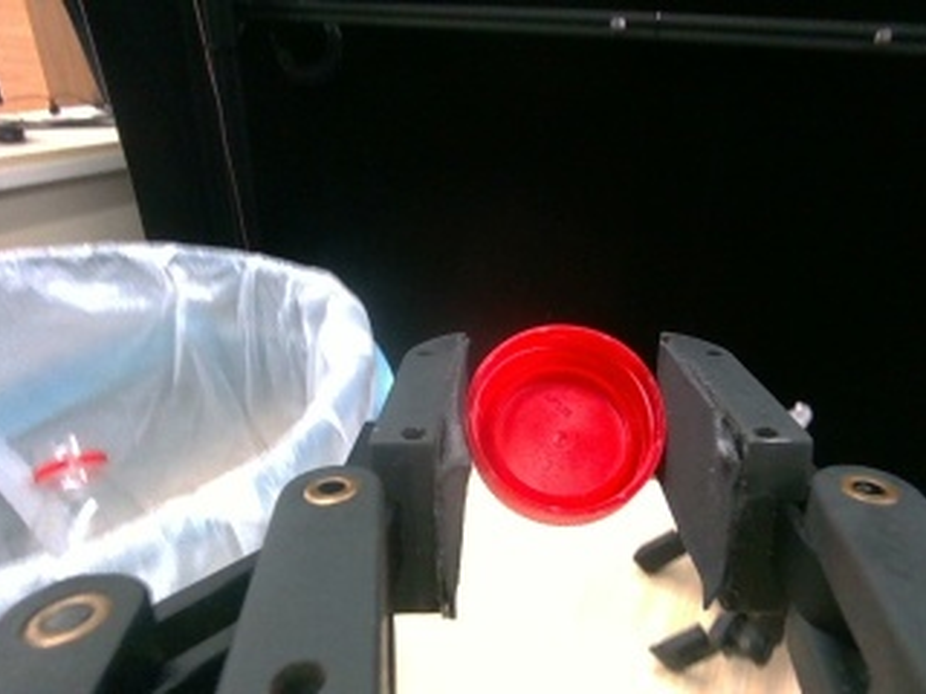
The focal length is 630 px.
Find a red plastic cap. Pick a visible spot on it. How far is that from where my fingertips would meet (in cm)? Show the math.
Where the fingertips would meet: pixel (557, 389), depth ≈ 11.4 cm
Red plastic cap: pixel (562, 423), depth ≈ 11.1 cm
Forward = object depth - fingertip depth = 11.1 - 11.4 = -0.3 cm
Right of the fingertips ≈ 0.1 cm
Down from the fingertips ≈ 0.6 cm
Straight-line distance = √(forward² + right² + down²) = √((-0.3)² + 0.1² + 0.6²) = 0.7 cm
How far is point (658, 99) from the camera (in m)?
1.192
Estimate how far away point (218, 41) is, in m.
1.422
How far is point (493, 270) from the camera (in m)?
1.502
